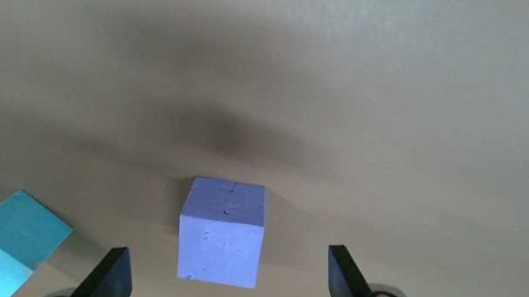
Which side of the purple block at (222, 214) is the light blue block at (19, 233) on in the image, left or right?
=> left
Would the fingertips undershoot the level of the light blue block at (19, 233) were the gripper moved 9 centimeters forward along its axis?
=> yes
